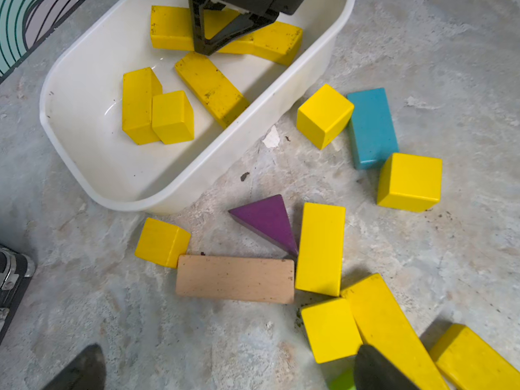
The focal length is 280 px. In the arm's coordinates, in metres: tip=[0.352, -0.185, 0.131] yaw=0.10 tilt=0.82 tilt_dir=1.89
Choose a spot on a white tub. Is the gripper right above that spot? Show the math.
White tub: pixel (93, 135)
Going straight down, the gripper lands at: (265, 322)
Gap right in the image ≈ -0.159 m
Gap up in the image ≈ 0.157 m
Image right, in the arm's axes = (cos(yaw), sin(yaw)) = (cos(0.10), sin(0.10)) = (0.995, 0.100)
Image up, in the arm's axes = (-sin(yaw), cos(yaw)) = (-0.100, 0.995)
Move = gap right × image right + gap up × image up = -0.159 × (0.995, 0.100) + 0.157 × (-0.100, 0.995) = (-0.174, 0.140) m
Goal = tip + move = (0.352, -0.185) + (-0.174, 0.140) = (0.178, -0.045) m
Length of the move = √((-0.174)² + 0.140²) = 0.223 m
Lined up (within 0.02 m)? 0.223 ≥ 0.02, so no
